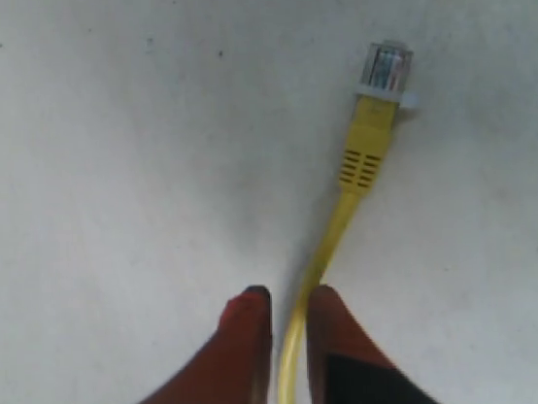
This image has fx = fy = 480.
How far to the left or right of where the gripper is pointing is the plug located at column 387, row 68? 2.5 centimeters right
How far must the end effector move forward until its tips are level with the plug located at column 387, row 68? 2.9 centimeters
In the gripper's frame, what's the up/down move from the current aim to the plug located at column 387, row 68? 5.8 centimeters up
